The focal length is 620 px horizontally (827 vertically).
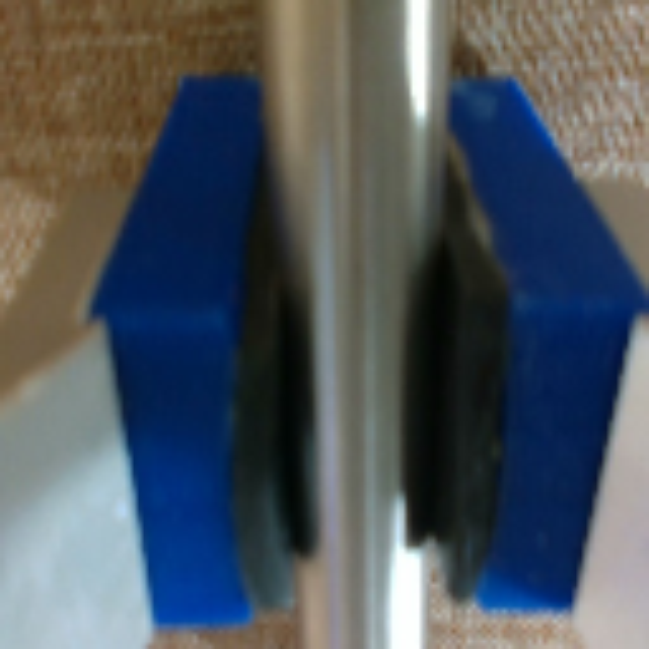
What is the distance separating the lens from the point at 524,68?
11.84 inches

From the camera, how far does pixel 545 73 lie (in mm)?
301

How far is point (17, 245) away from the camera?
0.343m

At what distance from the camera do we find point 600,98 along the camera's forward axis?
1.002 ft
